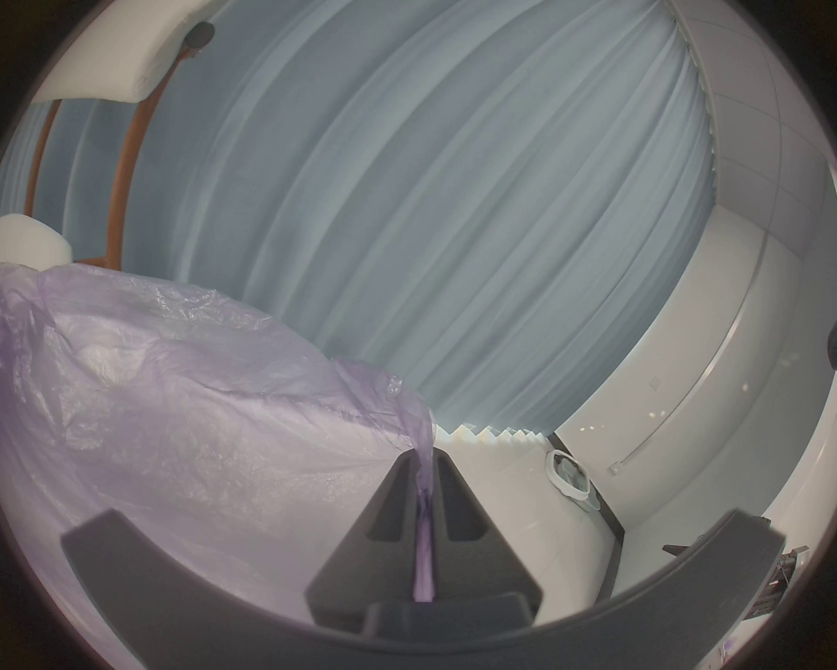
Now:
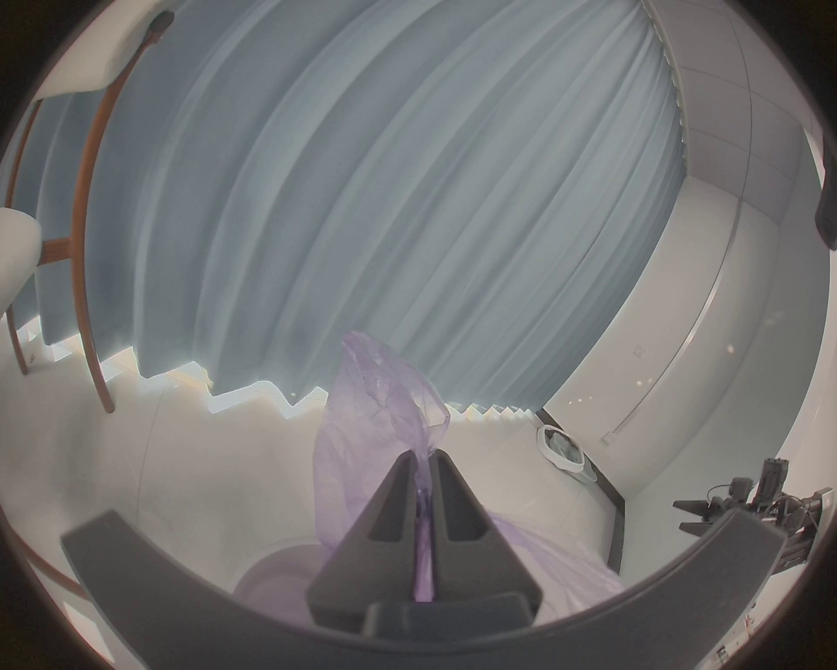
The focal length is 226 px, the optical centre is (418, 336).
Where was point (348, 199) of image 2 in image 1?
[391, 233]
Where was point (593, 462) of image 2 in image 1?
[598, 491]
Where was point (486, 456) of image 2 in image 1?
[495, 477]
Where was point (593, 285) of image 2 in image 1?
[616, 318]
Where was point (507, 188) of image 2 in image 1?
[544, 229]
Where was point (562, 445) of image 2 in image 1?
[569, 471]
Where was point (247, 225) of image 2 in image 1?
[294, 258]
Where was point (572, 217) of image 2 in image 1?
[602, 254]
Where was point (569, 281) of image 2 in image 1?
[593, 315]
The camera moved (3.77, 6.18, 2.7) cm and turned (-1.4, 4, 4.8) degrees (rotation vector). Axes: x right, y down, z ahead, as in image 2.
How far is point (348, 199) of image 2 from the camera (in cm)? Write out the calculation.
In image 1: (391, 233)
Lens distortion: too large to triangulate
Estimated depth ~ 40.4 cm
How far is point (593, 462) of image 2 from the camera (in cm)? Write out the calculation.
In image 1: (598, 491)
Lens distortion: too large to triangulate
Estimated depth ~ 130.4 cm
